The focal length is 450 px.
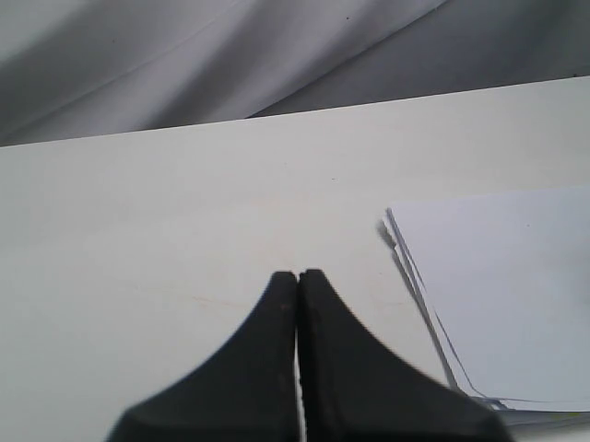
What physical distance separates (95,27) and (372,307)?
63.5cm

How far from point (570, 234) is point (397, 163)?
0.639 feet

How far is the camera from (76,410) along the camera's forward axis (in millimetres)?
299

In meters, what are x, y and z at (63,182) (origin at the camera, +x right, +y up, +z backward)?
(-0.282, 0.022, -0.561)

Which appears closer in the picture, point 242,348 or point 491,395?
point 242,348

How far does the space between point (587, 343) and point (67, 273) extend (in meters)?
0.417

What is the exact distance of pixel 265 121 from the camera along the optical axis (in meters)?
0.674

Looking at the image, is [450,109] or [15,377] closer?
[15,377]

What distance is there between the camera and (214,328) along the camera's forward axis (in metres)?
0.347

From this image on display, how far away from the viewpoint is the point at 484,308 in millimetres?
336

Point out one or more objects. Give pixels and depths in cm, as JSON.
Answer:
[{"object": "paper", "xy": [507, 285], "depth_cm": 35.3}]

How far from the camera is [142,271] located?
1.342 ft

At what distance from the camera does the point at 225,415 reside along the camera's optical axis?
5.5 cm

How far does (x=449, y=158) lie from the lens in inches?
21.03

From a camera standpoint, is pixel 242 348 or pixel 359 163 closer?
pixel 242 348

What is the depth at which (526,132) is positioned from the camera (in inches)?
22.70

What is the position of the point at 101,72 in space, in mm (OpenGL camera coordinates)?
(-318, 214, -760)

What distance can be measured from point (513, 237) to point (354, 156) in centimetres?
21.6
